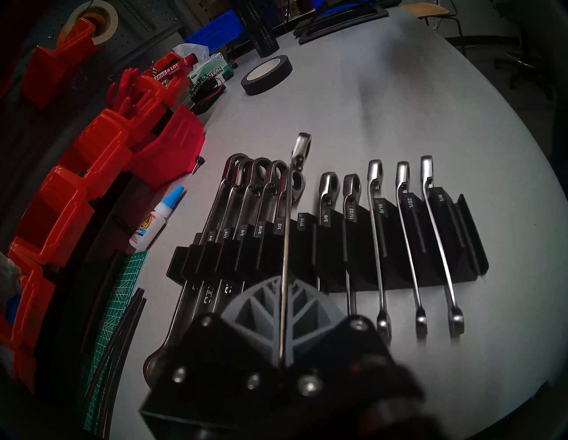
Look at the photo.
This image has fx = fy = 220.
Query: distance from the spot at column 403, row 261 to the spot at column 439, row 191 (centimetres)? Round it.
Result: ~5 centimetres
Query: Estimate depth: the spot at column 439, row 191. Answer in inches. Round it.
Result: ~5 inches
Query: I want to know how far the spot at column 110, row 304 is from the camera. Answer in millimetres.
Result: ~260 millimetres
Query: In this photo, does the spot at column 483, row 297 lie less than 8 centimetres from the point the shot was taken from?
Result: no
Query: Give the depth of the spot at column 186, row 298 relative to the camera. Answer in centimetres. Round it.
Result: ~17 centimetres
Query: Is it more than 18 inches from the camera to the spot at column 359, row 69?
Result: no
